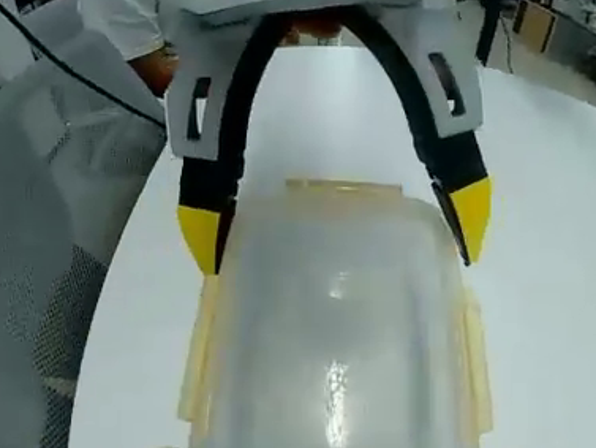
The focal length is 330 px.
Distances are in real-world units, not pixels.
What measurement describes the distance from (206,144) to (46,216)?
195mm

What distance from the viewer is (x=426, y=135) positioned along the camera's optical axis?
0.12 meters

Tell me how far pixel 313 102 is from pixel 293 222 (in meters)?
0.22

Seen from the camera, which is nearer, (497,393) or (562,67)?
(497,393)

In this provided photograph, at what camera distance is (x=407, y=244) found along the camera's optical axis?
0.18m

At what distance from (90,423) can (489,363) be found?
10.23 inches

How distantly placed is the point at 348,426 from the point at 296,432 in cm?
2.4

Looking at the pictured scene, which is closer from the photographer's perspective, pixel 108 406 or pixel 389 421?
pixel 389 421

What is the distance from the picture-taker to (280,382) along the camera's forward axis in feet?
0.47

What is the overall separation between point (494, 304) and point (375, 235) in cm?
10.1

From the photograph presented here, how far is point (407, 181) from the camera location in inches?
10.77

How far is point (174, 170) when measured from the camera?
0.30 metres

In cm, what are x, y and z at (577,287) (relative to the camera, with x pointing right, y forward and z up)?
(22.9, 20.0, -3.9)

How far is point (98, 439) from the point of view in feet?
0.49

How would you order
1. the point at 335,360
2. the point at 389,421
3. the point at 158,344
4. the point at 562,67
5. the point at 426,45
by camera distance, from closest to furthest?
1. the point at 426,45
2. the point at 389,421
3. the point at 335,360
4. the point at 158,344
5. the point at 562,67

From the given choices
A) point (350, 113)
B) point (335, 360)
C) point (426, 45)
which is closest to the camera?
point (426, 45)

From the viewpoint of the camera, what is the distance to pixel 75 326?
0.22 meters

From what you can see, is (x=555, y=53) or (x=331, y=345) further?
(x=555, y=53)

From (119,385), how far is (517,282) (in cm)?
28.8

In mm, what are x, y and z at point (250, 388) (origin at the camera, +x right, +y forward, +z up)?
(-23, 140, -75)

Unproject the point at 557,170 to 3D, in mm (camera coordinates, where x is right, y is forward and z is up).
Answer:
(294, 299, 80)

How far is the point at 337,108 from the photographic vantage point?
13.99 inches

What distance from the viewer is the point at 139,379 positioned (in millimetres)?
175
